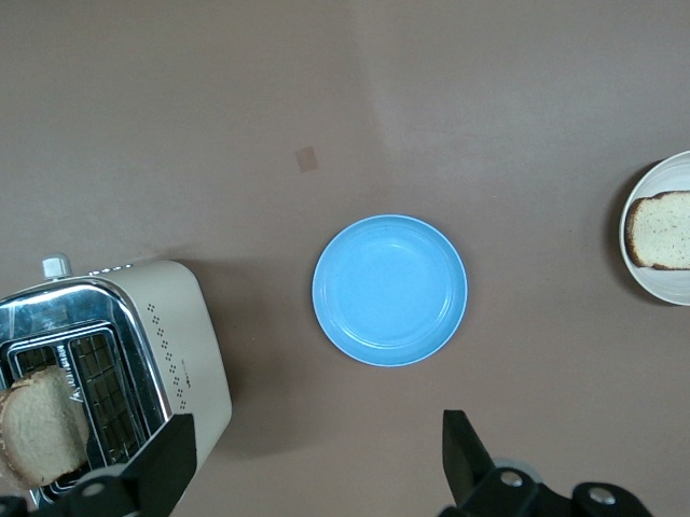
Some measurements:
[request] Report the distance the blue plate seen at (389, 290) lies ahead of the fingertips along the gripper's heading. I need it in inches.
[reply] ~15.2 inches.
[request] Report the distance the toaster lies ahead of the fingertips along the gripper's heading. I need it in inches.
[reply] ~8.5 inches.
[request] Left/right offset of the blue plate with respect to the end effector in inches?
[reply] 2.5 inches right.
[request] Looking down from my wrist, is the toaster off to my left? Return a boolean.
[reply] True
